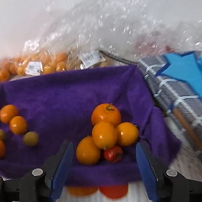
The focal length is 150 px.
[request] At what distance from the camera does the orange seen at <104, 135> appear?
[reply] 17.9 centimetres.
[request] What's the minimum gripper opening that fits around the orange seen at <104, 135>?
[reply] 3.1 centimetres.
